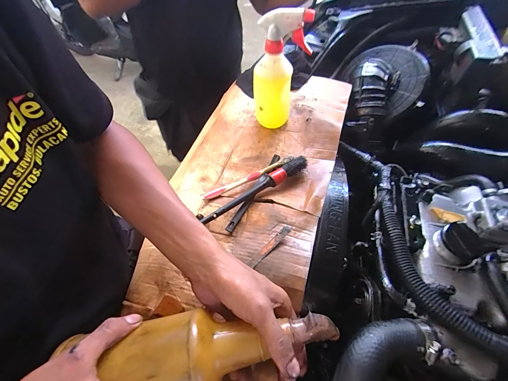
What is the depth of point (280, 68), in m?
0.457
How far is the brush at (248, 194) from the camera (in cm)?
45.3
